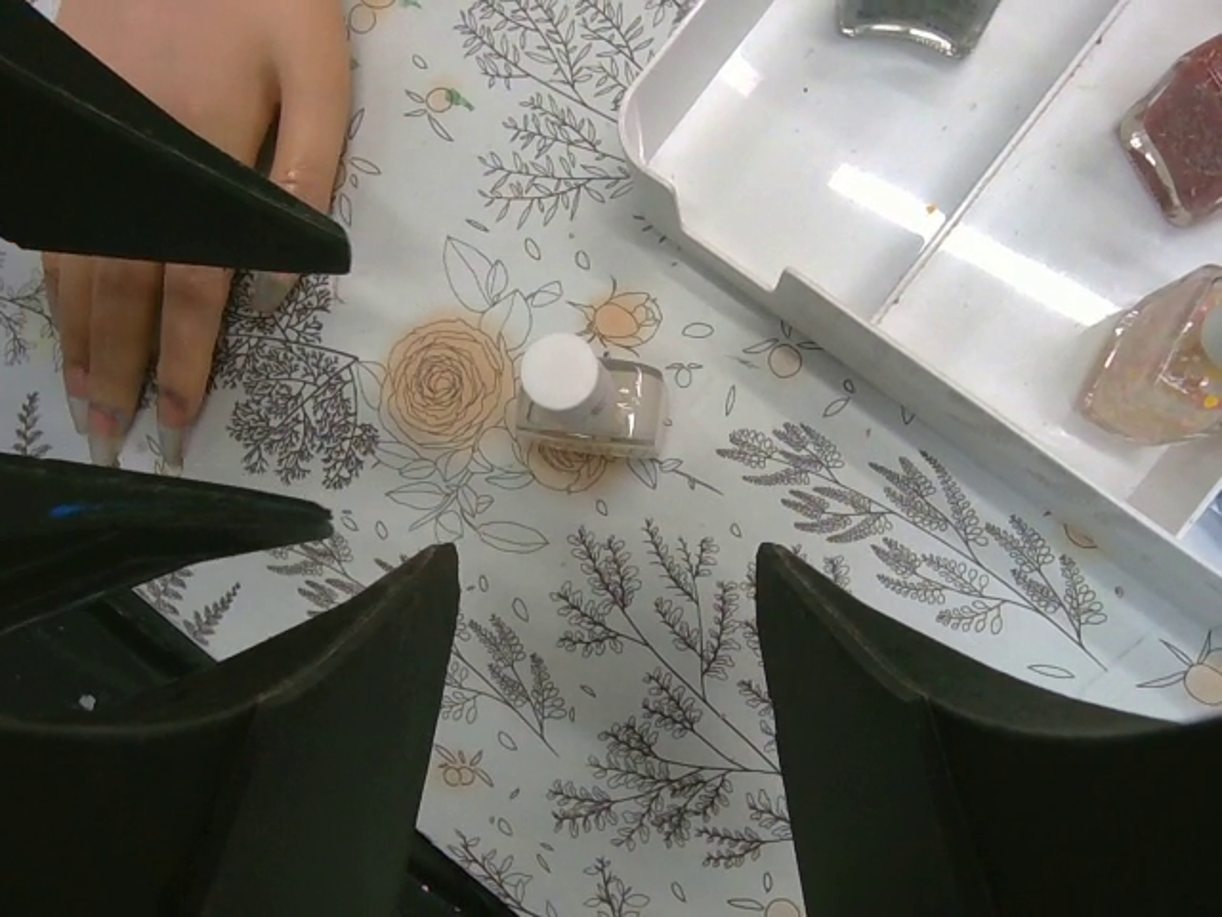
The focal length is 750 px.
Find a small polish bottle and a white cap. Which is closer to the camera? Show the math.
Small polish bottle: pixel (1152, 392), depth ≈ 16.4 cm
White cap: pixel (566, 381), depth ≈ 14.4 cm
Comparison: 14.4 < 16.4
Closer to the camera: white cap
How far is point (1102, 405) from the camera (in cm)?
18.1
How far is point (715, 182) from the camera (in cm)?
21.1
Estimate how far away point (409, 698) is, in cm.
11.5
